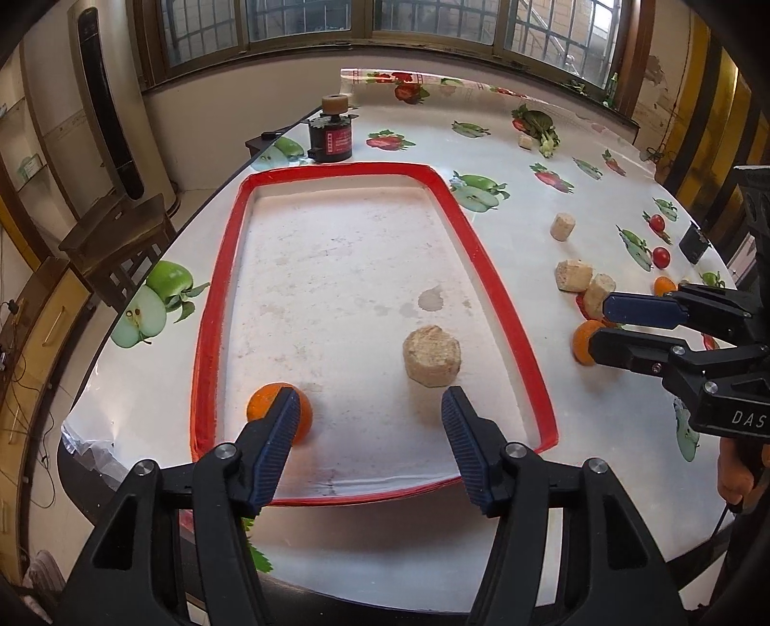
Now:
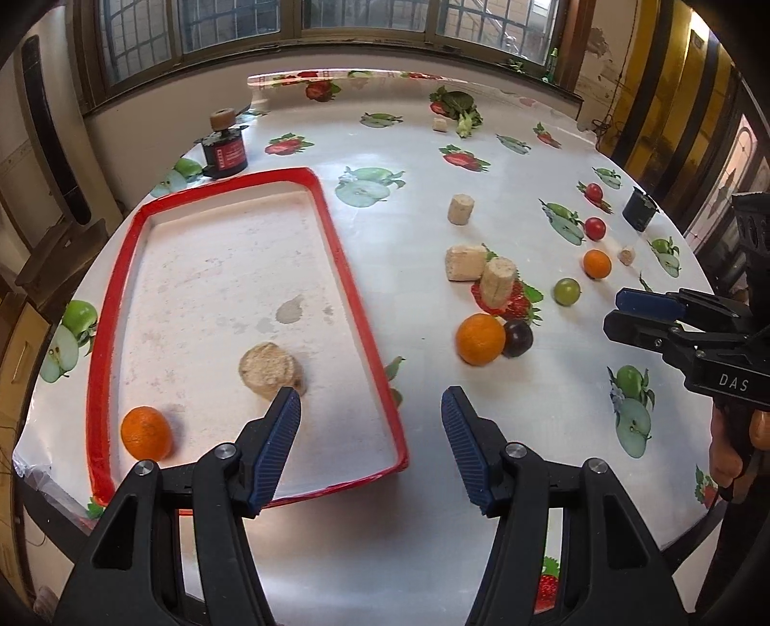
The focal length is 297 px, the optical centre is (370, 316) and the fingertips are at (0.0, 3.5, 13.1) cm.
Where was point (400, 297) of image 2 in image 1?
[523, 299]
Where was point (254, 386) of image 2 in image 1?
[421, 367]
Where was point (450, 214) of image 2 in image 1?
[553, 229]
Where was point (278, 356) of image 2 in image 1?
[445, 339]
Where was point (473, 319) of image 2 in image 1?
[589, 324]
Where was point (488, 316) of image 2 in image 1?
[598, 323]
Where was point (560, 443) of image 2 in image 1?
[640, 440]
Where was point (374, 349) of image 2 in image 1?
[527, 343]
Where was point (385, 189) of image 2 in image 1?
[493, 198]
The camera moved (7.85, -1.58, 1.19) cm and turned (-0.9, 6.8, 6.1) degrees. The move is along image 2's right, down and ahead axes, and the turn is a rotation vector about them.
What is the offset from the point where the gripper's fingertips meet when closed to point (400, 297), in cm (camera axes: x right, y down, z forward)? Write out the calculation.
Match in image 1: (523, 299)
Lens distortion: too large to triangulate
Depth ~ 23.3 cm
Right of the camera = (x - centre x) * depth / focal length = (400 - 370) * 23.3 / 297 = 2.4 cm
Down from the camera = (y - centre y) * depth / focal length = (297 - 316) * 23.3 / 297 = -1.5 cm
From the fingertips = (right, down, depth) - fingertips = (2.4, -1.5, 23.3) - (0.0, 3.5, 13.1) = (2.4, -5.0, 10.2) cm
Would the fingertips close on that exact spot? no
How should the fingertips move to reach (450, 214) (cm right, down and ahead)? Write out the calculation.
Match in image 1: (553, 229)
Lens distortion: too large to triangulate
Depth ~ 28.5 cm
Right of the camera ~ 8.3 cm
Down from the camera ~ -10.5 cm
From the fingertips = (right, down, depth) - fingertips = (8.3, -10.5, 28.5) - (0.0, 3.5, 13.1) = (8.3, -14.0, 15.4) cm
Would the fingertips close on that exact spot? no
